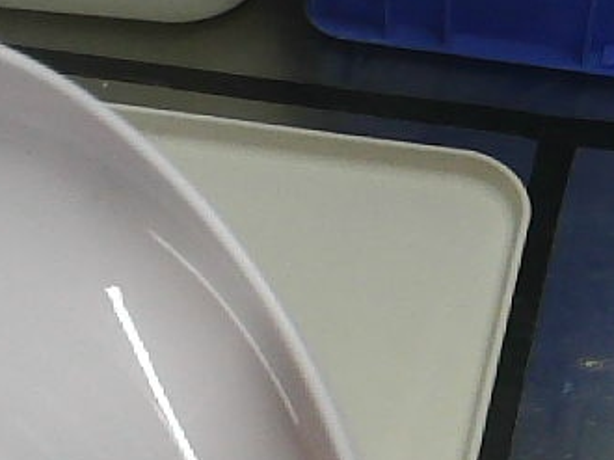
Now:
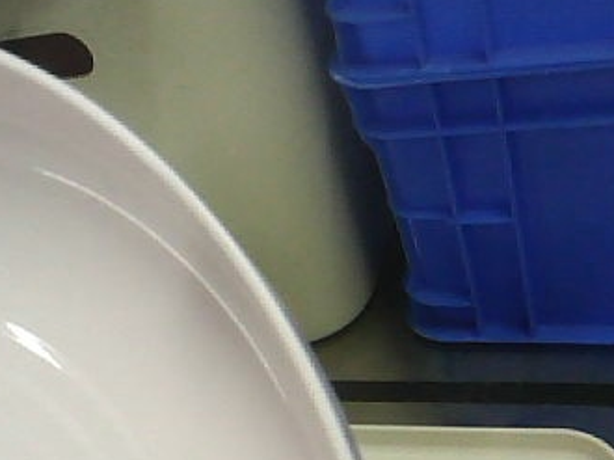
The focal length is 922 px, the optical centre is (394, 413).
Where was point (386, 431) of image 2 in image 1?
[270, 133]
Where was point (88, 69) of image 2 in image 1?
out of view
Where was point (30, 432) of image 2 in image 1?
out of view
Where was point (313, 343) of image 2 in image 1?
[193, 24]
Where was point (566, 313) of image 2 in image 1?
[487, 22]
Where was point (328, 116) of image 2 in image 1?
out of view
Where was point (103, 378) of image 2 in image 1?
out of view
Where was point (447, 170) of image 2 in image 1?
out of view
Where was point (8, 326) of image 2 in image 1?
out of view
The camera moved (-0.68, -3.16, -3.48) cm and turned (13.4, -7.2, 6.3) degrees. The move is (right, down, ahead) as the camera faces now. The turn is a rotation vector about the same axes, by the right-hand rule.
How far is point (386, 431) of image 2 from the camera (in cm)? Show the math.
In image 1: (270, 133)
Lens distortion: small
Corrected for the turn = (270, 133) rotated by (-13.4, 7.2, -6.3) degrees = (373, 366)
Shift in y = 366 − 431 = -65 px
Pixels from centre = 366 − 413 = -47 px
Depth = (focal length × move down − pixels from centre × move ahead) ÷ shift = (922 × (-3.16) − (-47) × (-3.48)) ÷ (-65) = (-2913.52 − 163.56) ÷ (-65) = -3077.08 ÷ (-65) = 47.3 cm
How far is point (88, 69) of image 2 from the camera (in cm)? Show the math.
In image 1: out of view, so can't triangulate
Estimated depth ≈ 42.2 cm
